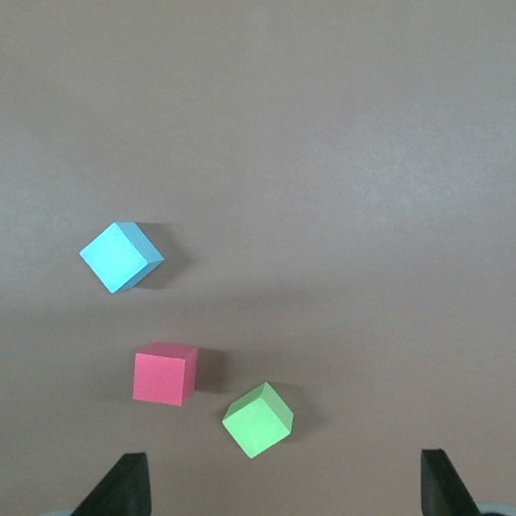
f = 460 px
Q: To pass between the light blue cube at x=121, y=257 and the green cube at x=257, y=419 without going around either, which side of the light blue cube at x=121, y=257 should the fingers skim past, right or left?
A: right
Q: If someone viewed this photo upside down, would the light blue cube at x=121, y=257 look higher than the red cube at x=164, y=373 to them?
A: no
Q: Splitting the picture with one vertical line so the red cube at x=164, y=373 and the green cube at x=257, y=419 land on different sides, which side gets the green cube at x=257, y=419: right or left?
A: right
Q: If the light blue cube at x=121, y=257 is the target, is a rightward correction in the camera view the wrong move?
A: yes
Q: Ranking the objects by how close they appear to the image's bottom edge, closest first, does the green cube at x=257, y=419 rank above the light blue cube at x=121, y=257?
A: yes
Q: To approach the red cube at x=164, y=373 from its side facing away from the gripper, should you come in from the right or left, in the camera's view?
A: left
